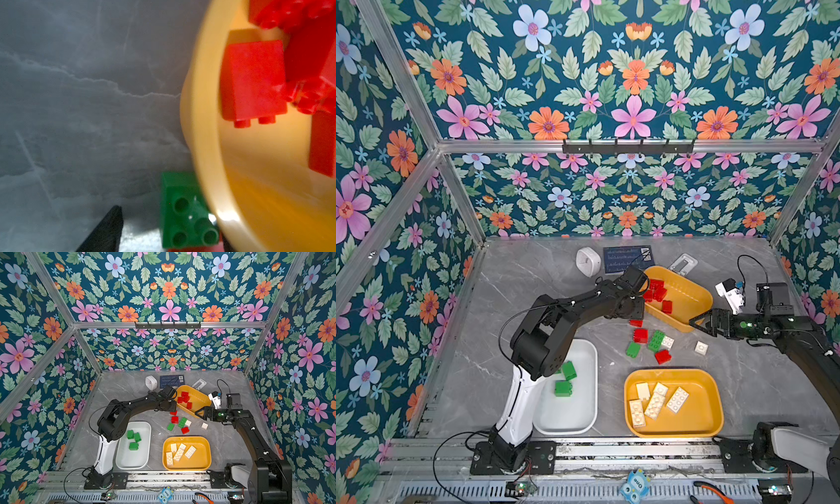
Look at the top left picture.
Q: How far left or right should I steer the arm to line up with the small green brick at (185, 215)?
A: 0.6 cm right
